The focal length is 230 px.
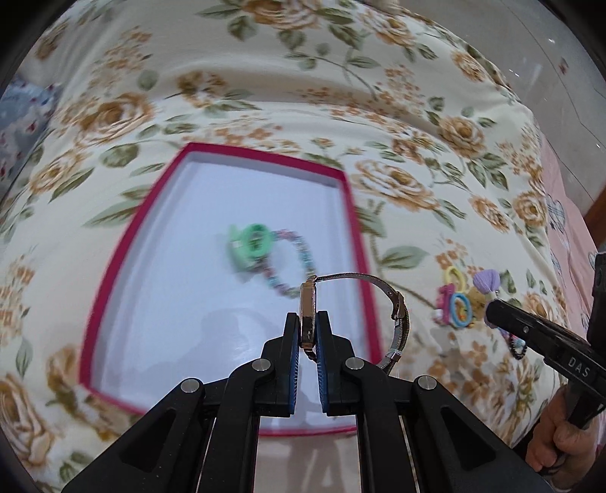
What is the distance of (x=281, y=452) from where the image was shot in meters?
0.12

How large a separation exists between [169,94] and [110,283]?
1.291ft

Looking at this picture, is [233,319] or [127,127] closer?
[233,319]

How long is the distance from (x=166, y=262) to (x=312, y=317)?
145mm

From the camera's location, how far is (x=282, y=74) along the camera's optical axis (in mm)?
355

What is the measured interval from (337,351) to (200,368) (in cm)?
11.2

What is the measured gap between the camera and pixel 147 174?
244 mm

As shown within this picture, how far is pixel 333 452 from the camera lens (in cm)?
12.4

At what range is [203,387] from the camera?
6.6 centimetres

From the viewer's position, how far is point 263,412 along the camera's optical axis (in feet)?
0.21

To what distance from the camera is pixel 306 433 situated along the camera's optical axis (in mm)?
117

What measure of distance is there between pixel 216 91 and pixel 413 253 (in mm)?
451

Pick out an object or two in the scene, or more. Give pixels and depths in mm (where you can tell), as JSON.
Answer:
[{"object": "floral bedspread", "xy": [265, 94], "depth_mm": 383}, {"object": "pastel bead bracelet", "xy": [292, 261]}, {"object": "red-rimmed white box", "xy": [358, 242], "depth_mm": 223}, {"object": "metal wristwatch", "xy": [308, 314], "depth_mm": 111}]

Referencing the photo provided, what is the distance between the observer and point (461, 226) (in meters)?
0.32

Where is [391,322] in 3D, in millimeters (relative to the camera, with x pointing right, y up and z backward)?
(79, -58, -201)

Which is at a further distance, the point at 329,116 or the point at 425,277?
the point at 329,116

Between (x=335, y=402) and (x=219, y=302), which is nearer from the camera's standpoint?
(x=335, y=402)

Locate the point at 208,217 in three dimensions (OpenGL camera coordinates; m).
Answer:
(-0.100, 0.042, -0.219)
